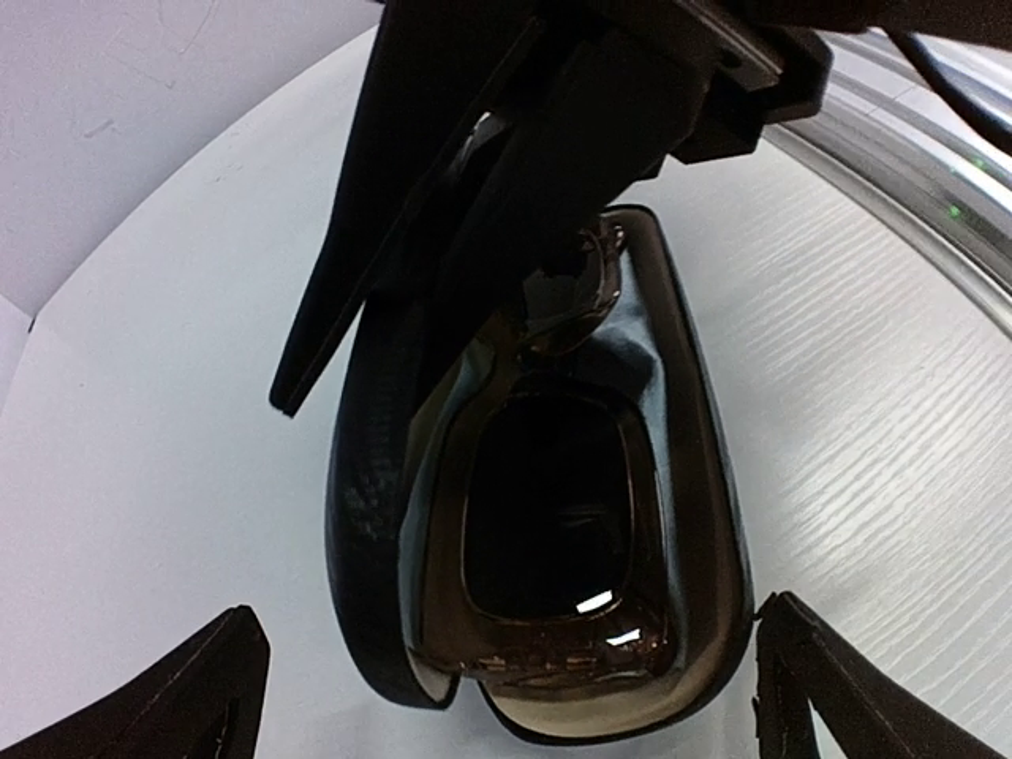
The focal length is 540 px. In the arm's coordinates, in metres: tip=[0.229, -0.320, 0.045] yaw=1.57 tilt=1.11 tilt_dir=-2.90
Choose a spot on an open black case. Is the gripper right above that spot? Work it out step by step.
Open black case: pixel (704, 524)
Spot straight below the gripper: (489, 648)
Gap right in the image ≈ 0.042 m
Gap up in the image ≈ 0.020 m
Image right, in the arm's axes = (cos(yaw), sin(yaw)) = (cos(1.57), sin(1.57)) = (0.001, 1.000)
Image up, in the arm's axes = (-sin(yaw), cos(yaw)) = (-1.000, 0.001)
Move = gap right × image right + gap up × image up = 0.042 × (0.001, 1.000) + 0.020 × (-1.000, 0.001) = (-0.020, 0.042) m
Target = tip + move = (0.229, -0.320) + (-0.020, 0.042) = (0.209, -0.278) m
Length of the move = √((-0.020)² + 0.042²) = 0.047 m
Lined up (within 0.02 m)? 0.047 ≥ 0.02, so no
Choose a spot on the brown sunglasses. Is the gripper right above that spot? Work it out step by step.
Brown sunglasses: pixel (555, 514)
Spot straight below the gripper: (489, 648)
Gap right in the image ≈ 0.015 m
Gap up in the image ≈ 0.024 m
Image right, in the arm's axes = (cos(yaw), sin(yaw)) = (cos(1.57), sin(1.57)) = (0.001, 1.000)
Image up, in the arm's axes = (-sin(yaw), cos(yaw)) = (-1.000, 0.001)
Move = gap right × image right + gap up × image up = 0.015 × (0.001, 1.000) + 0.024 × (-1.000, 0.001) = (-0.024, 0.015) m
Target = tip + move = (0.229, -0.320) + (-0.024, 0.015) = (0.205, -0.305) m
Length of the move = √((-0.024)² + 0.015²) = 0.028 m
Lined up (within 0.02 m)? 0.028 ≥ 0.02, so no
